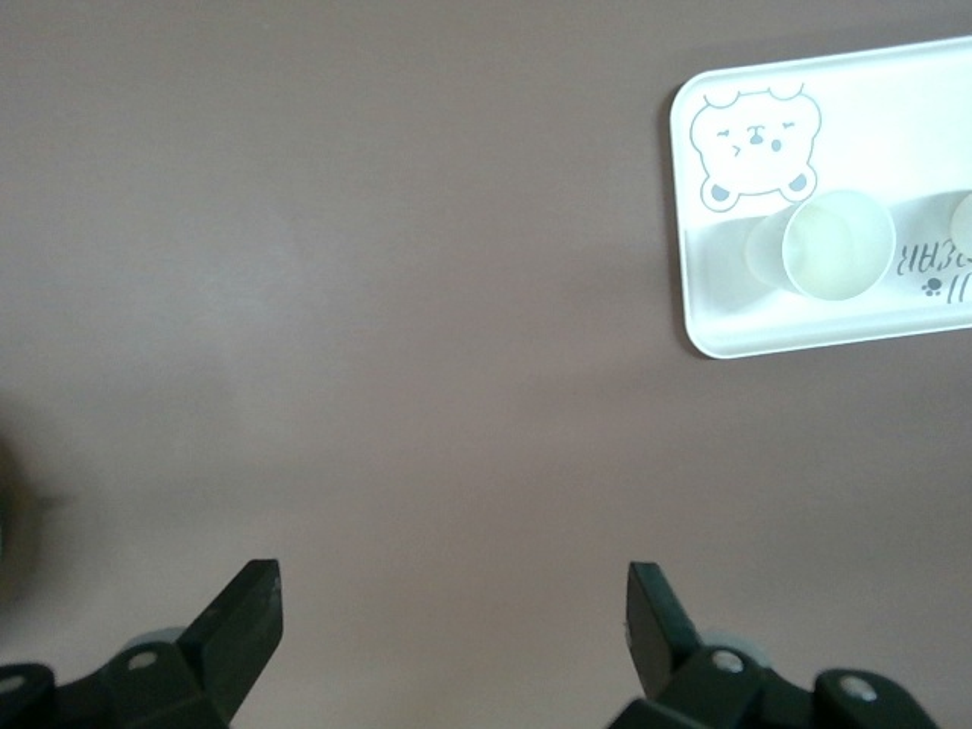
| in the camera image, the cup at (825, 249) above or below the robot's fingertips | above |
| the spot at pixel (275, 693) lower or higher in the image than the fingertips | lower |
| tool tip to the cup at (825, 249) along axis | 31.1cm |
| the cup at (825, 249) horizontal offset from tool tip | right 27.4cm |
